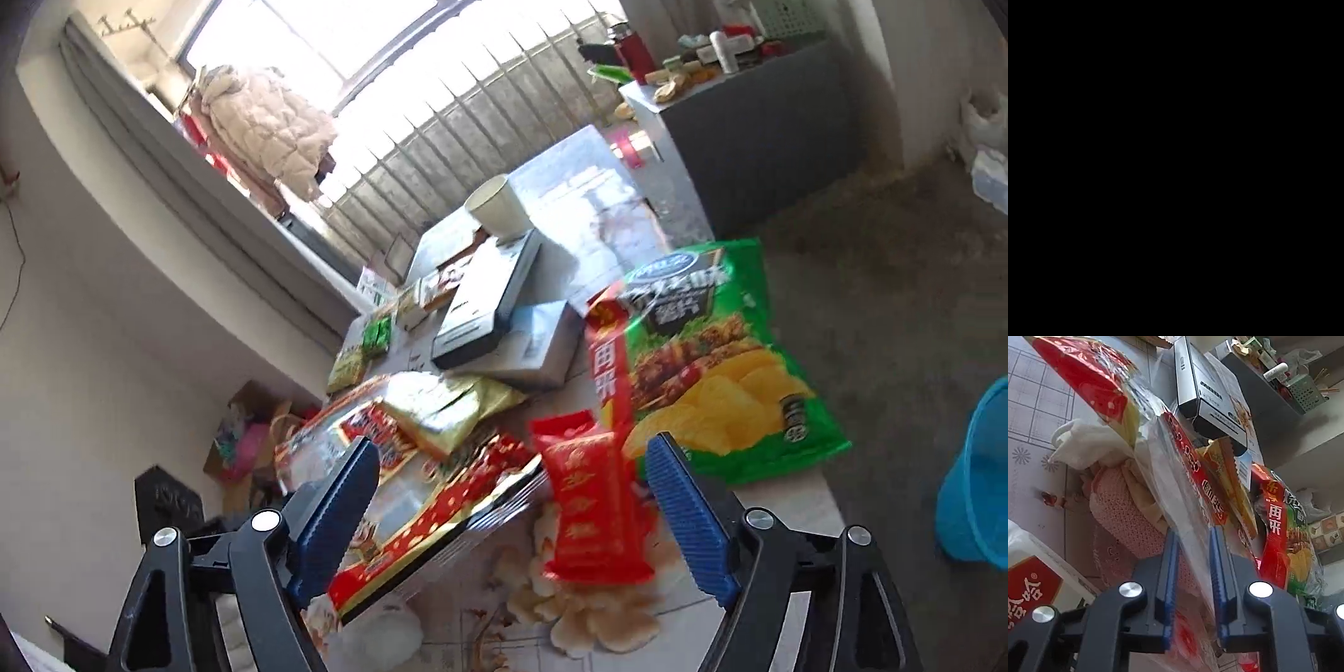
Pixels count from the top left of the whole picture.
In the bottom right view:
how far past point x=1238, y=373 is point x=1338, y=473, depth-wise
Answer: Roughly 22.8 inches
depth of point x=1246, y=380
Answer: Roughly 37.9 inches
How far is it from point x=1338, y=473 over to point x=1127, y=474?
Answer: Roughly 66.6 inches
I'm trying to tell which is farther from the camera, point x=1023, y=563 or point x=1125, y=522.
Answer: Point x=1125, y=522
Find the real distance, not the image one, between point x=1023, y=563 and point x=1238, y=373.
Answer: Roughly 39.7 inches
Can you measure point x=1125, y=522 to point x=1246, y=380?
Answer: Roughly 38.0 inches
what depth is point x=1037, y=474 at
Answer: Roughly 7.3 inches
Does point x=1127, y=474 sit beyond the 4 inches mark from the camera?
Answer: Yep
